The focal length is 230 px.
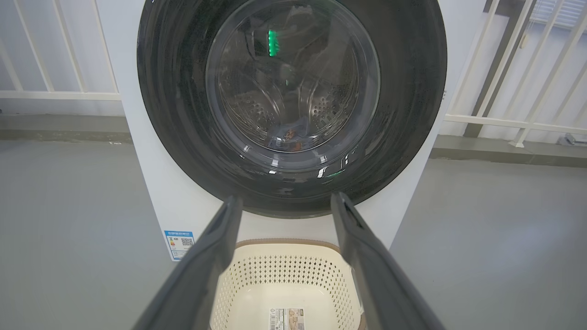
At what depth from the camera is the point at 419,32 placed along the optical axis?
31.0 centimetres

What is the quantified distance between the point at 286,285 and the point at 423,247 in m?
0.454

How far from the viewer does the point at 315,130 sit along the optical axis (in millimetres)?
450

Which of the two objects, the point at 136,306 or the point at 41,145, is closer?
the point at 136,306

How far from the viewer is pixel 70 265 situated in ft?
1.807

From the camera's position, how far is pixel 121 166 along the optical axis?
0.911m

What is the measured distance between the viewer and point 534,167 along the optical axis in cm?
130.2

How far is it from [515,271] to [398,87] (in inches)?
28.44

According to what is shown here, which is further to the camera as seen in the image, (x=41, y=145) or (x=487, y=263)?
(x=41, y=145)

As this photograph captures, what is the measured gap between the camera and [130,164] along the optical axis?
92.4cm

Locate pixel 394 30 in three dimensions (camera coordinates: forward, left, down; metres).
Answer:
(0.317, -0.147, -0.188)

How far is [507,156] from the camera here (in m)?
1.304

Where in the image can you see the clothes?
(290, 134)

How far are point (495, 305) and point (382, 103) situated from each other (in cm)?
60.5

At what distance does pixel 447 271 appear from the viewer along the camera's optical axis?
2.050ft

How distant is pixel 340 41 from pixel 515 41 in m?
1.454

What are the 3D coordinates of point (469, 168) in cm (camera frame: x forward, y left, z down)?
(123.3, -99.4, 4.6)

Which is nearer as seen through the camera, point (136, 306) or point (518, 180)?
point (136, 306)
